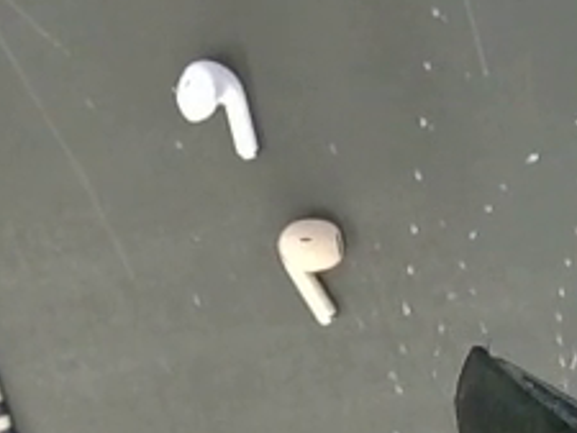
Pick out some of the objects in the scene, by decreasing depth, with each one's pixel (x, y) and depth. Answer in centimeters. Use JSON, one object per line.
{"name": "white earbud", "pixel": [203, 85], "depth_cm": 28.8}
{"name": "white earbud", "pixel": [309, 247], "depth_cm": 28.6}

